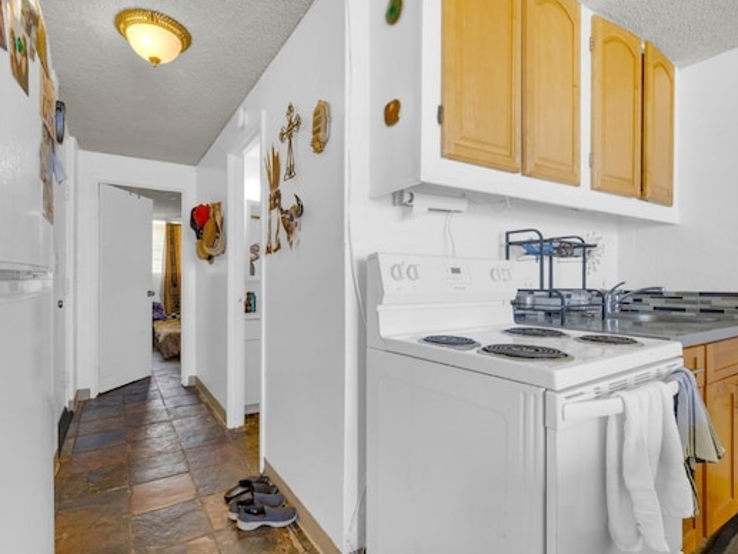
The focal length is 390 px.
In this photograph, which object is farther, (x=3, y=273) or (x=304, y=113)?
(x=304, y=113)

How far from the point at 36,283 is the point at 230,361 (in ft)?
6.64

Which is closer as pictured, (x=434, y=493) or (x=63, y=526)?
(x=434, y=493)

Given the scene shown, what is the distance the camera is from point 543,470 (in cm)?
84

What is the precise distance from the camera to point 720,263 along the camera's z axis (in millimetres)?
2240

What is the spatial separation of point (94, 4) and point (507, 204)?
2.02 metres

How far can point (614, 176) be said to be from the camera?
1.90 meters

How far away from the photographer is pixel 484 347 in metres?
1.10

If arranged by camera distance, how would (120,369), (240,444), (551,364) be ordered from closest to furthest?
1. (551,364)
2. (240,444)
3. (120,369)

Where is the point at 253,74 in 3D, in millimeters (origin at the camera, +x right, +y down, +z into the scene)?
(-673, -1161, 2231)

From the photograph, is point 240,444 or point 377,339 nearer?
point 377,339

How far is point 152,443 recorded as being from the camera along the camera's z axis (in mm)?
2471

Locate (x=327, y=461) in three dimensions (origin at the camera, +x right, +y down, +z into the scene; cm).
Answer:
(-17, 74, 153)

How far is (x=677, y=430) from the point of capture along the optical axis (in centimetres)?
103

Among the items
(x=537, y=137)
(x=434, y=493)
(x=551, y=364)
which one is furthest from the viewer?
(x=537, y=137)

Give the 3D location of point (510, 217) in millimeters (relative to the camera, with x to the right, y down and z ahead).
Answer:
(680, -287, 1975)

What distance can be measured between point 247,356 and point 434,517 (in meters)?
2.29

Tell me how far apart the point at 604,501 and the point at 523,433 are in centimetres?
31

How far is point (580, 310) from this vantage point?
84.6 inches

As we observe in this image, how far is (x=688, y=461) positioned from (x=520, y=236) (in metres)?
1.13

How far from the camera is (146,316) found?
13.1 ft

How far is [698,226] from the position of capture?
2.31 metres

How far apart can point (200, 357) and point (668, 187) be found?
147 inches
